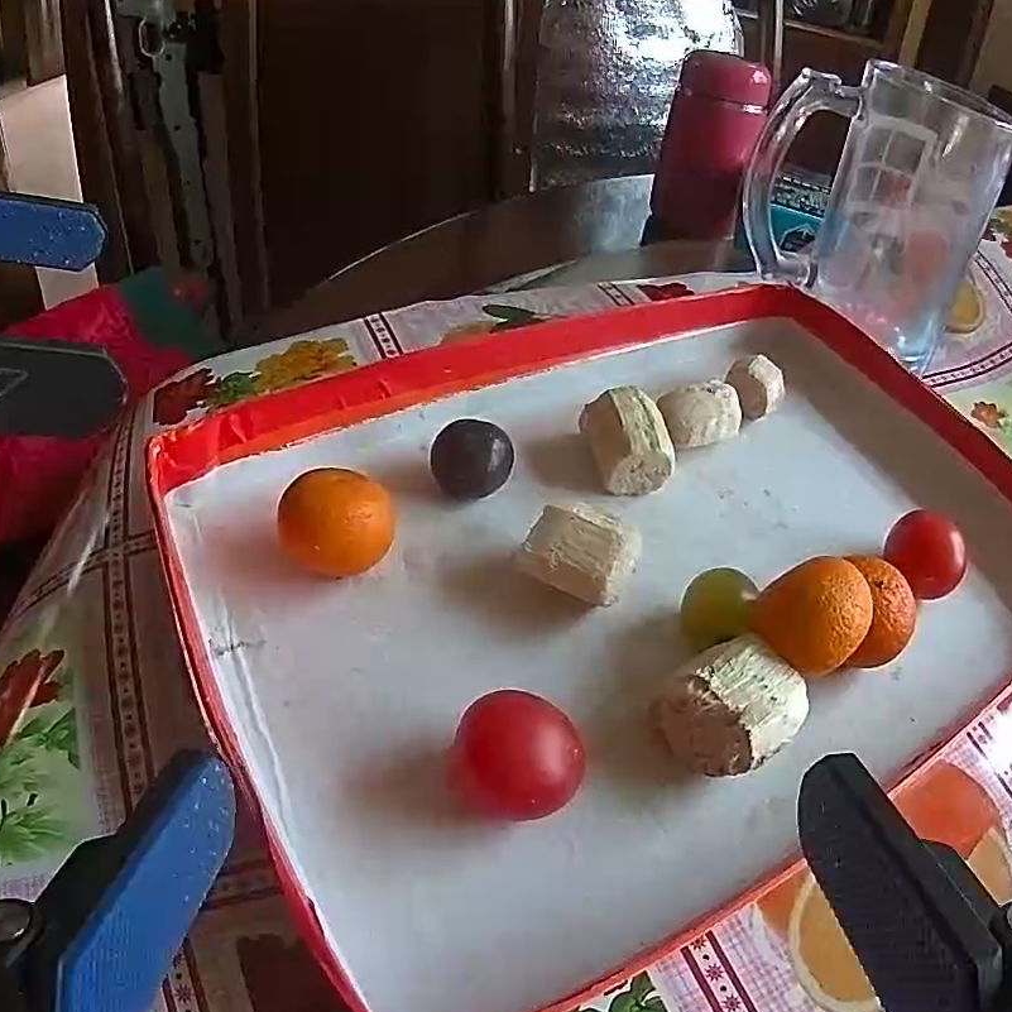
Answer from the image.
(1) If pixels are streamed from the bottom row upward, does the red tomato near (516,756) arrive after the orange near (334,522)?
Solution: No.
(2) The arm must reach the red tomato near (516,756), starting from the orange near (334,522); which direction across the image is that, left or right?
Solution: Right.
(3) Suppose the image is mirrored top-to-bottom; is the red tomato near (516,756) then positioned lower in it than the orange near (334,522)?
Solution: No.
